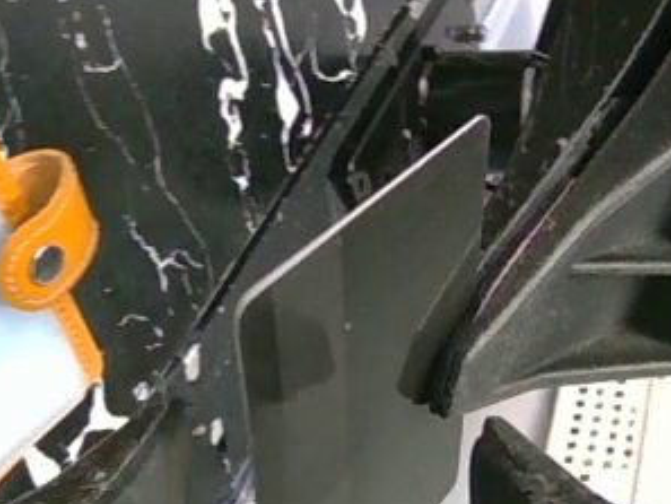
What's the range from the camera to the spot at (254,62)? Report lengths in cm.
35.9 cm
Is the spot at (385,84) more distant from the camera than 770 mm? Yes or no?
No
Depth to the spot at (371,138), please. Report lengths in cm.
44.8 cm
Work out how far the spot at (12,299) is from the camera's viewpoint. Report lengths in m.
0.219 m
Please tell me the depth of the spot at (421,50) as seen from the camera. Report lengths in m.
0.501 m
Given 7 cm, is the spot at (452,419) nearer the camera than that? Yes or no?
No
